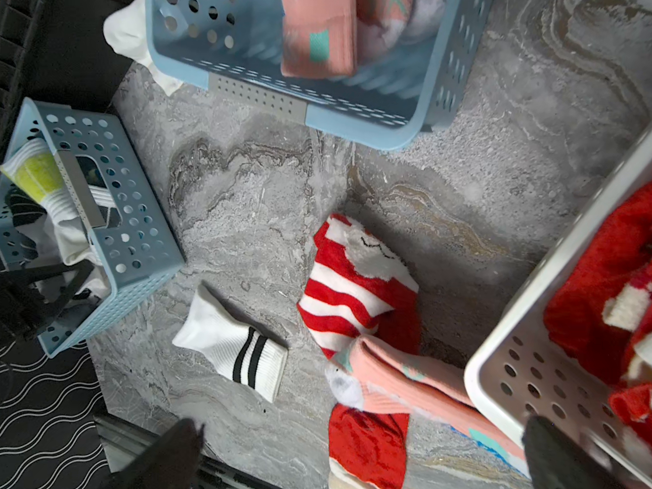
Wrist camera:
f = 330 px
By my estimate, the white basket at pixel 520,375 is 19 cm from the camera.
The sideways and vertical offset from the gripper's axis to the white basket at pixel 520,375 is 9 cm to the right and 5 cm down.
